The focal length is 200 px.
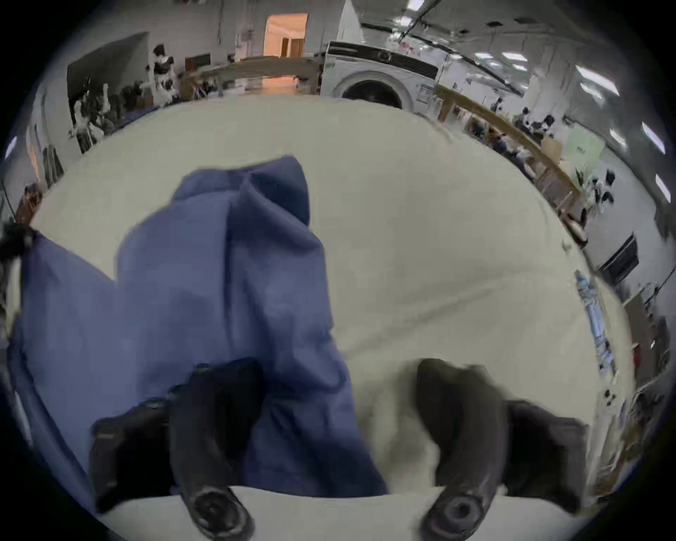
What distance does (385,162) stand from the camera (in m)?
0.231

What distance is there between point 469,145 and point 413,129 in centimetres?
22.2

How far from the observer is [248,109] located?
34.7 centimetres

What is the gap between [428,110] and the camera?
802mm

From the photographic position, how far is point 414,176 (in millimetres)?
222

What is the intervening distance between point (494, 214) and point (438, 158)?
0.140 m

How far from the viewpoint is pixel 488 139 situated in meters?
3.243

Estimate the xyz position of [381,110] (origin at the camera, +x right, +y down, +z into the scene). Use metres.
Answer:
(0.130, -0.475, 0.461)

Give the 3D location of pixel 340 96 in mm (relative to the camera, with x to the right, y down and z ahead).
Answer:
(14, -941, 811)

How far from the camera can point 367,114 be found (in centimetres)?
38.7

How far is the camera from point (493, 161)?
410 mm

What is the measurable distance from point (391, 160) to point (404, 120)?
0.321 m

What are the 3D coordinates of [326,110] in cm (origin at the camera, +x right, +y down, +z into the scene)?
(-2.7, -37.0, 36.7)

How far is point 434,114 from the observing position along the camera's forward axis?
0.823 m

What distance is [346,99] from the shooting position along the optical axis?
516 mm
